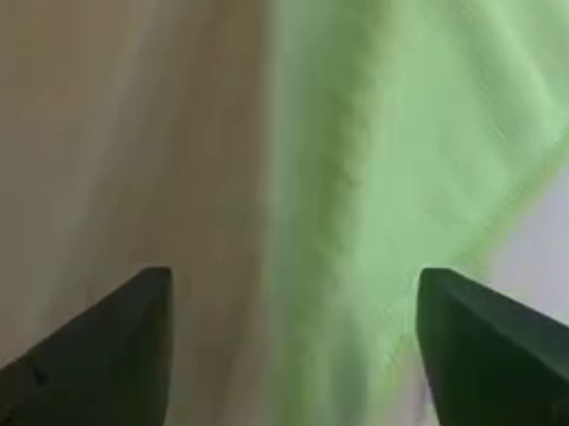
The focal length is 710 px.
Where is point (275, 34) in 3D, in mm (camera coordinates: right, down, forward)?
(-2, -36, 143)

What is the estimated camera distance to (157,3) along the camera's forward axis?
130 millimetres

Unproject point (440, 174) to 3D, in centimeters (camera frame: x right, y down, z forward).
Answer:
(3.4, -0.9, 15.9)

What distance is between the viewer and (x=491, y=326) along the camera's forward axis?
85 millimetres

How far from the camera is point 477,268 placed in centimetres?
16.0

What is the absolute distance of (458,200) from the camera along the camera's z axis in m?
0.161

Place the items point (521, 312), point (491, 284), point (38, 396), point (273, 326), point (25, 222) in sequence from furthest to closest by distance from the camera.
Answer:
point (491, 284) → point (273, 326) → point (25, 222) → point (521, 312) → point (38, 396)

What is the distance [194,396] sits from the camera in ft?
0.402

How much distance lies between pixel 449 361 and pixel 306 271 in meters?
0.046

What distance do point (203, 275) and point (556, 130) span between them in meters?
0.103

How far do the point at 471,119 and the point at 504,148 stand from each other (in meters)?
0.011

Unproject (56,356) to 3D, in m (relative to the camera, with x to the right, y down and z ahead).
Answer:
(-0.024, 0.015, 0.073)

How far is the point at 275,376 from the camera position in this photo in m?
0.131

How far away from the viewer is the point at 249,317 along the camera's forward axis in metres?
0.130

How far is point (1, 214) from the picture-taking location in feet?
0.363

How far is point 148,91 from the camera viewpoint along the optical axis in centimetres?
12.7

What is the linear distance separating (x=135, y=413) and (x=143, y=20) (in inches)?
2.97

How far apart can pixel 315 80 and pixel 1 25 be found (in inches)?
2.46

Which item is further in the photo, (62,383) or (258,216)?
(258,216)

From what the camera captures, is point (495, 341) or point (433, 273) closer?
point (495, 341)

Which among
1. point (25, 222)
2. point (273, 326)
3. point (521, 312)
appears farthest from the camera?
point (273, 326)

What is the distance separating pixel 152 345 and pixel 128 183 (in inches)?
1.63
